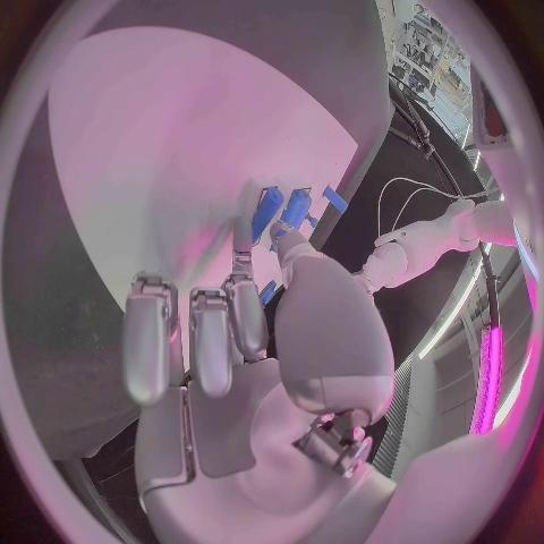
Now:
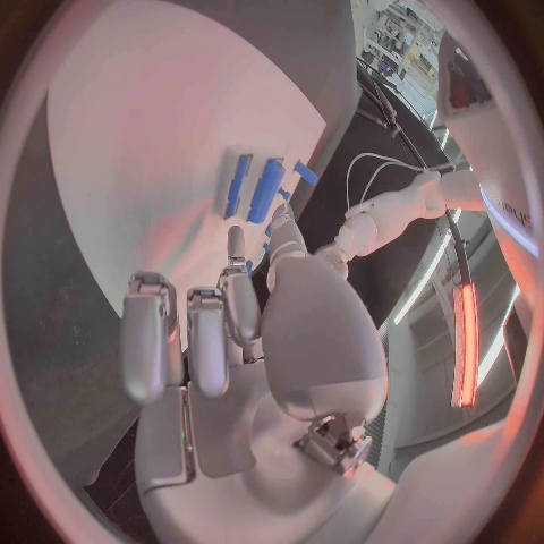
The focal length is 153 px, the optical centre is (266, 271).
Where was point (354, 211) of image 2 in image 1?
[384, 239]
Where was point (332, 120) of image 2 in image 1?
[364, 142]
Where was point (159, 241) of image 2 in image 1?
[178, 265]
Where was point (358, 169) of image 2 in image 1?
[390, 194]
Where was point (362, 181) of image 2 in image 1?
[394, 208]
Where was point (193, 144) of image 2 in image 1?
[211, 175]
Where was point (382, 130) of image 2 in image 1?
[416, 151]
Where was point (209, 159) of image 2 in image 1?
[229, 189]
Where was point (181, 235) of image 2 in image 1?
[201, 259]
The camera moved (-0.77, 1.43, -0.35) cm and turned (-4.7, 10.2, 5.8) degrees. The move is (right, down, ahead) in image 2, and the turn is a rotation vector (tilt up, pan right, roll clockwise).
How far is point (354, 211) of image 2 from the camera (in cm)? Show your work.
In image 1: (384, 239)
Lens distortion: too large to triangulate
Estimated depth ≈ 37.2 cm
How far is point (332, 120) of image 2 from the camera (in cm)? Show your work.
In image 1: (364, 142)
Lens distortion: too large to triangulate
Estimated depth ≈ 29.4 cm
